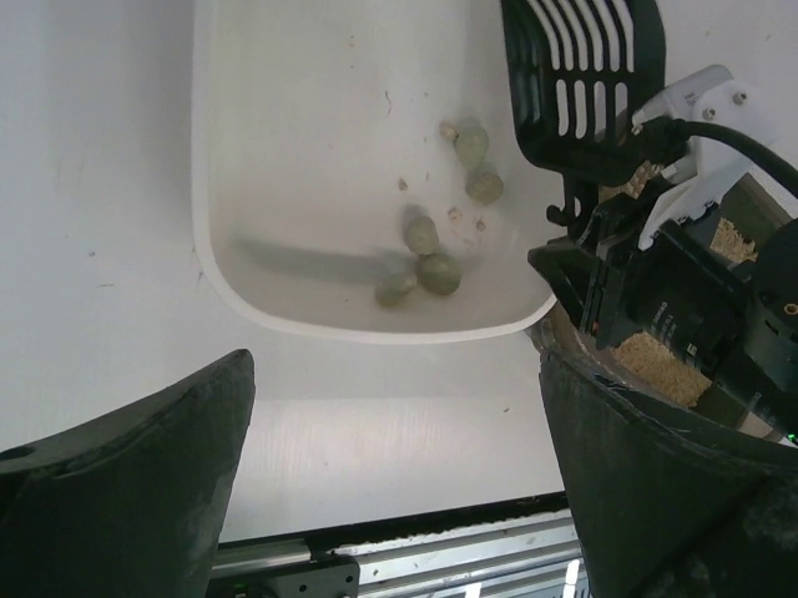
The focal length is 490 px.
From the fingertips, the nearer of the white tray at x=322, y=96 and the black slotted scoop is the black slotted scoop.
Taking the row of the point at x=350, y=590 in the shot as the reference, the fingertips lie above it.
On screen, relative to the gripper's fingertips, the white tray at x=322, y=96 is higher.
